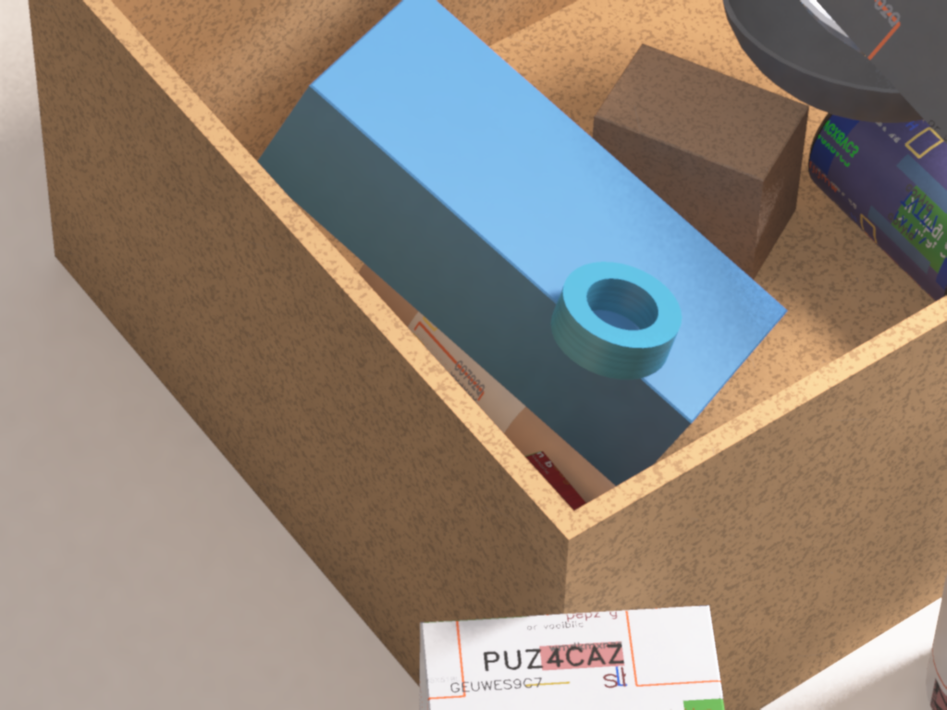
please estimate depth for the box at column 708, row 150
[m] Tell me briefly.

I'd say 1.76 m.

What distance separates the box at column 708, row 150 from pixel column 242, row 299 in m? Tell me briefly.

Roughly 0.26 m in a straight line.

Can you tell how far pixel column 242, row 299 is from the camera in m? Tell me briefly.

1.63 m or so.

Report the depth value at pixel column 393, row 74. [m] Tell me briefly.

Roughly 1.65 m from the viewpoint.

